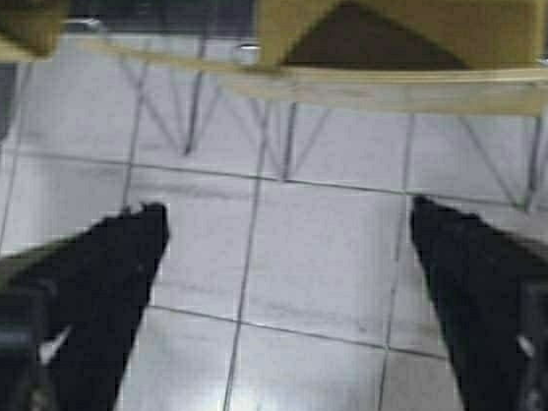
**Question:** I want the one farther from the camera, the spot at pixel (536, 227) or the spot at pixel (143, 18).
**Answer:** spot at pixel (143, 18)

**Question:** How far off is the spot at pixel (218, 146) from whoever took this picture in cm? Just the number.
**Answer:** 122.7

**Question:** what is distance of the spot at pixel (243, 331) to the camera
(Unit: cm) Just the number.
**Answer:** 118.5

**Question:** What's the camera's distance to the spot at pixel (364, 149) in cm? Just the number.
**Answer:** 114.4

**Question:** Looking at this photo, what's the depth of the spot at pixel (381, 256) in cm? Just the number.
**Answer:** 112.0

